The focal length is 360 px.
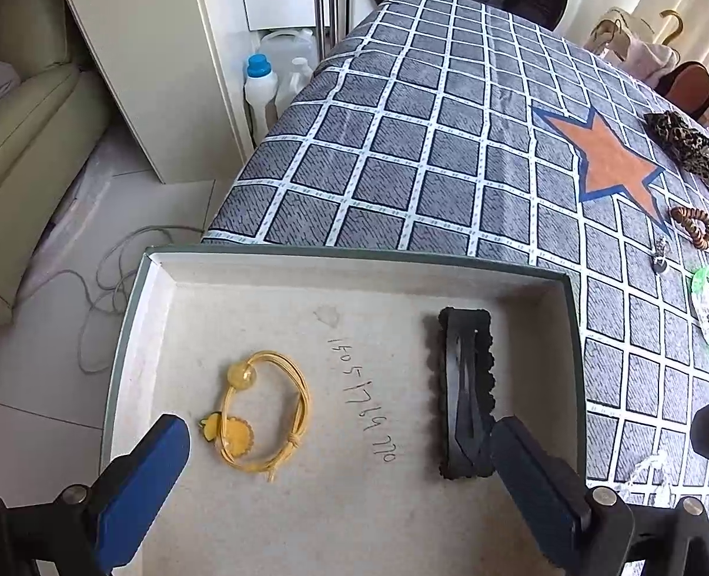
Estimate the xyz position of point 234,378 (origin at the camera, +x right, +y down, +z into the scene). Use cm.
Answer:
(-5.6, 4.2, 15.9)

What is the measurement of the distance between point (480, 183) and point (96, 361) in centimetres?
88.6

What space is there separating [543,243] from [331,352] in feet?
0.490

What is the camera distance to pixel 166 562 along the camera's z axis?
4.91 inches

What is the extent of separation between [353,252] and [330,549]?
138 millimetres

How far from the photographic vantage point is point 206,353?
0.560 ft

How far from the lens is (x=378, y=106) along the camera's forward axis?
9.79 inches

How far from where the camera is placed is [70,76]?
57.7 cm

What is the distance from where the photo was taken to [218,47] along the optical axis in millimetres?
573

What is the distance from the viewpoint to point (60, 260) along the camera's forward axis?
80.5cm

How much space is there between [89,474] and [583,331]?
3.111 ft

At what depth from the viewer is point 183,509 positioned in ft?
0.452

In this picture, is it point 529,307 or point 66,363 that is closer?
point 529,307

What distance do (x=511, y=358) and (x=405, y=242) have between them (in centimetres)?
8.7

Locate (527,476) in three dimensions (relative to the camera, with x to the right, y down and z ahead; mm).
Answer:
(45, 47, 76)

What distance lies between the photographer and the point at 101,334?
0.730 m

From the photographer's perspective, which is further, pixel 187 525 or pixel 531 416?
pixel 531 416

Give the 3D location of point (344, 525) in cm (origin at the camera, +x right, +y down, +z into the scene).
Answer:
(-0.3, 10.6, 13.8)

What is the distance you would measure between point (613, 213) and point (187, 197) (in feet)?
3.146

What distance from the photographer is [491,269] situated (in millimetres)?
164

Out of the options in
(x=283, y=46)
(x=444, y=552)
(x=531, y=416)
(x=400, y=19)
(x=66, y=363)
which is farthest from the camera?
(x=283, y=46)

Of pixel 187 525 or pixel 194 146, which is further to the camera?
pixel 194 146

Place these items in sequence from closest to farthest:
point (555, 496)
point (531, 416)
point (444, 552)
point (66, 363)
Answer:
point (555, 496), point (444, 552), point (531, 416), point (66, 363)
